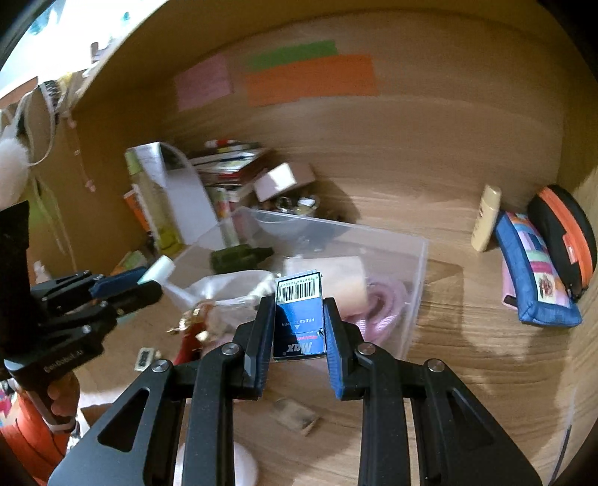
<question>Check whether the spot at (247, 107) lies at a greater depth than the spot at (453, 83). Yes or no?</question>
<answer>Yes</answer>
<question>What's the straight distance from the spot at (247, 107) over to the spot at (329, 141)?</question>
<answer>6.1 in</answer>
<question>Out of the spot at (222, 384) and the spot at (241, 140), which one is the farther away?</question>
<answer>The spot at (241, 140)</answer>
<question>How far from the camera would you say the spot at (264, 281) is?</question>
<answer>9.6 in</answer>
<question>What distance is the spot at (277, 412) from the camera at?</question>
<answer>6.4 in</answer>
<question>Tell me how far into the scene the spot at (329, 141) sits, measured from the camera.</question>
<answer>12.8 in</answer>
